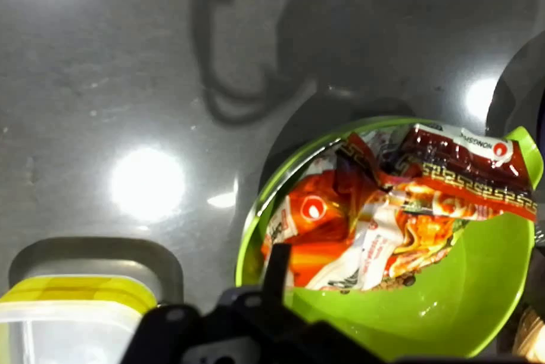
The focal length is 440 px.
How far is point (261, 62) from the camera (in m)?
0.292
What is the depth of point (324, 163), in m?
0.231
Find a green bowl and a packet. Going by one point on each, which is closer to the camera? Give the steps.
Green bowl: pixel (441, 317), depth ≈ 34.4 cm
Packet: pixel (382, 201), depth ≈ 20.5 cm
Compare the depths: 20.5 < 34.4
Closer to the camera: packet
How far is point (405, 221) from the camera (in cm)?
21.3
